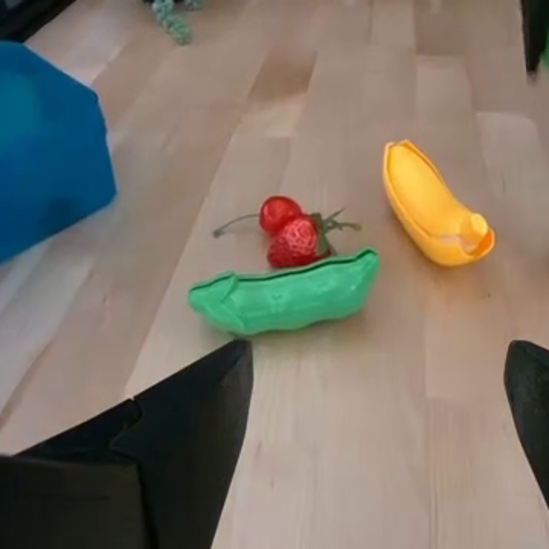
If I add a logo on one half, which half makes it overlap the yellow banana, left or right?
right
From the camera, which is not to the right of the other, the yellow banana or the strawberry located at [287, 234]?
the strawberry
